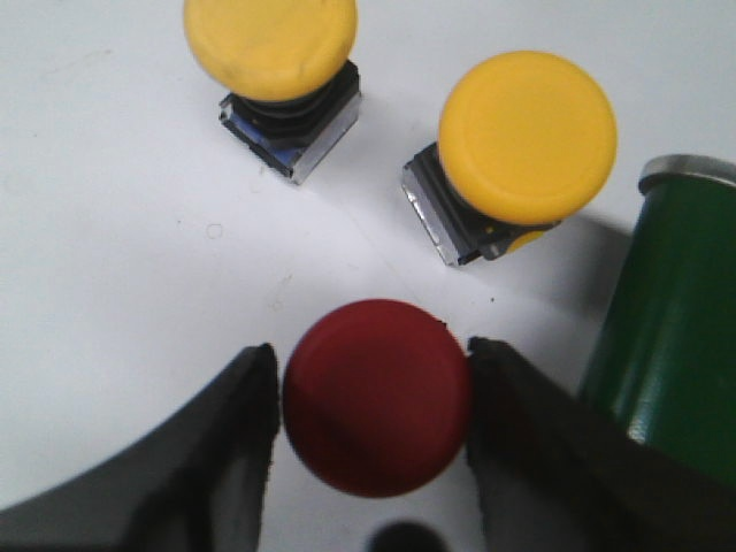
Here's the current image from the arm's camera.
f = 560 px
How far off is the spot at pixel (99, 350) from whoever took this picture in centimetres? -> The camera is 18.3 cm from the spot at pixel (99, 350).
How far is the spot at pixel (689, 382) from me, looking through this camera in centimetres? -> That's 12.0 cm.
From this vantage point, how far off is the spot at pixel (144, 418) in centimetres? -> Looks like 18.0 cm.
